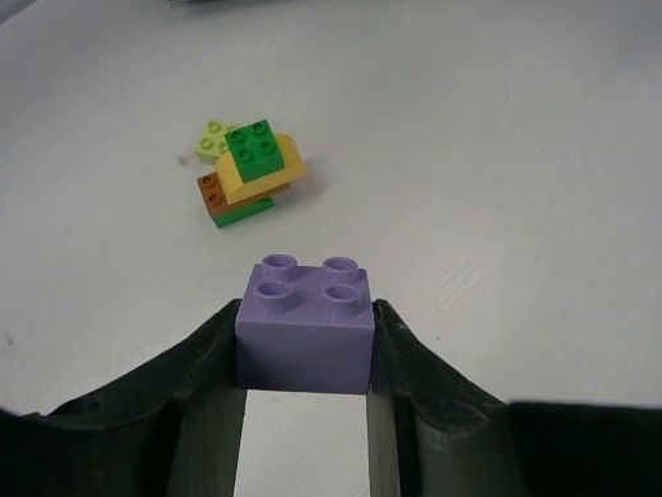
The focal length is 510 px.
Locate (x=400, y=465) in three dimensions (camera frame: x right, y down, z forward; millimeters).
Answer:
(9, 29, 68)

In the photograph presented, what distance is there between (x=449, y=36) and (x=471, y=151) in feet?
0.389

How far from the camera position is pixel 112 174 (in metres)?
0.415

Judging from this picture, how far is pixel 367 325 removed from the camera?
0.369ft

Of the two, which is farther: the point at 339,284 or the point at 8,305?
the point at 8,305

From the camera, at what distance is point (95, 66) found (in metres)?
0.460

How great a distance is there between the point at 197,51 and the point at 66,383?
11.91 inches

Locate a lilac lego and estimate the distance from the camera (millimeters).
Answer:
(305, 305), 118 millimeters

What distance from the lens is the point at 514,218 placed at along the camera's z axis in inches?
15.08

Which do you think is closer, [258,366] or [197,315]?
[258,366]

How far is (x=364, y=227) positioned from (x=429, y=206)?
0.172 ft

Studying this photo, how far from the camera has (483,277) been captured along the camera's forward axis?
36.7cm

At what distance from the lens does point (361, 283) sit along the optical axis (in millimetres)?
131

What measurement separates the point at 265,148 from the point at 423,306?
0.510ft

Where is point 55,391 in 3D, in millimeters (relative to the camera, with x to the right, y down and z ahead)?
(-195, 101, 351)

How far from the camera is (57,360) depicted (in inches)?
14.13

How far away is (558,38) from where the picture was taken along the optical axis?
445 mm
